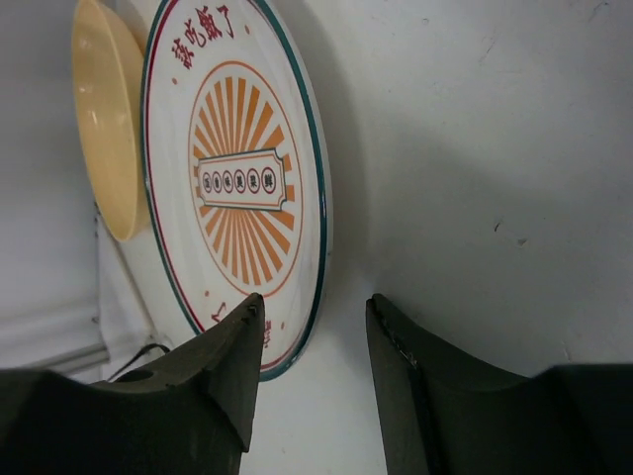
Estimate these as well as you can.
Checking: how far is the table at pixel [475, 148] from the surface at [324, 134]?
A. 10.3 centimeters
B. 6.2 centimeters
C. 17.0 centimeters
B.
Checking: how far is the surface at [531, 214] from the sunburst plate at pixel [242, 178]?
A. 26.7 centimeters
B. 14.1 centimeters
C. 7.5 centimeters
B.
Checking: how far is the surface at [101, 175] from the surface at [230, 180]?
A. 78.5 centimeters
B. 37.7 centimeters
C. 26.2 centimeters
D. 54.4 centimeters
C.
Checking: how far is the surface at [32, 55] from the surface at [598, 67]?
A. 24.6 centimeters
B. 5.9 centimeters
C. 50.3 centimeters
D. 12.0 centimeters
C.
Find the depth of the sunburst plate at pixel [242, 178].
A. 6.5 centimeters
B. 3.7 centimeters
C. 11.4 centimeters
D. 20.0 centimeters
D.
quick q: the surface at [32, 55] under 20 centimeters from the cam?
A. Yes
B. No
B.
